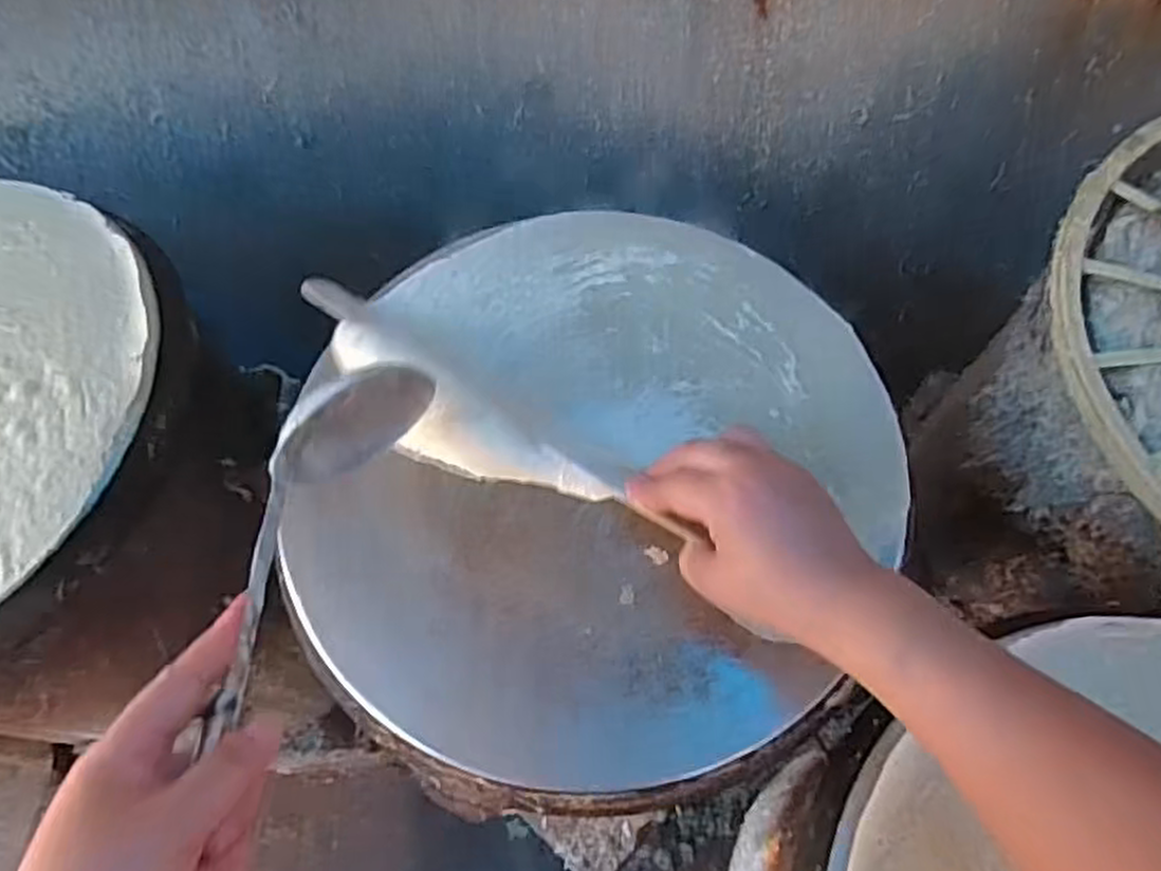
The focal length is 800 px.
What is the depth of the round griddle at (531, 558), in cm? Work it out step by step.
Opposite edges: (284, 513), (910, 509)
Real size ≈ 37.8 cm
Size in the image = sqrt((910 - 284)^2 + (513 - 509)^2) = 626 px
Distance = focal length * real size / size in the image = 800 * 37.8 / 626 = 48.3 cm
